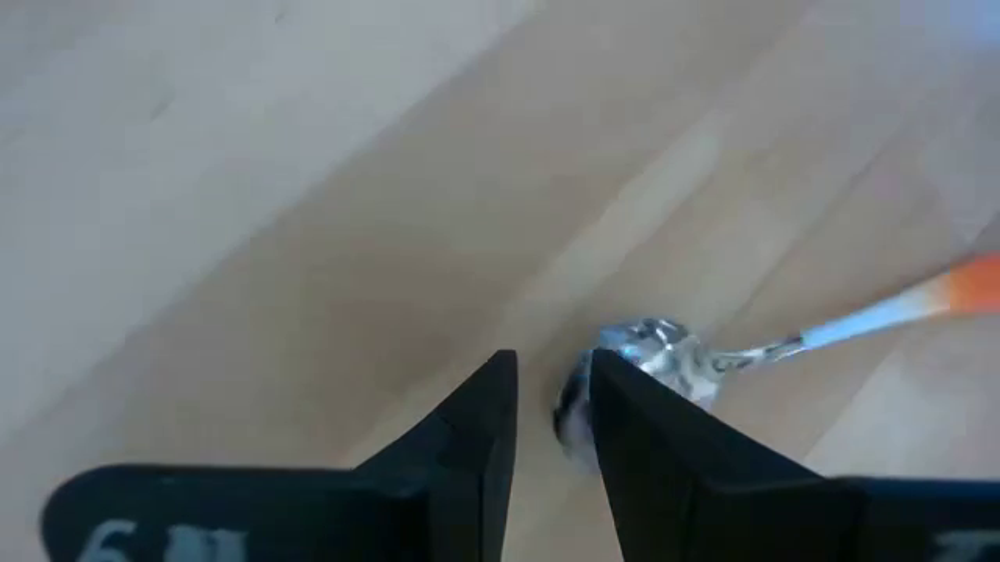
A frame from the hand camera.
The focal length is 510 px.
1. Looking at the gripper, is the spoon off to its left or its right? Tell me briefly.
My answer: right.
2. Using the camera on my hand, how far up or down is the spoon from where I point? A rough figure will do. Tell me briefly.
Should be 3mm up.
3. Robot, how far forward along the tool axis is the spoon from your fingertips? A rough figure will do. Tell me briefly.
10mm forward.
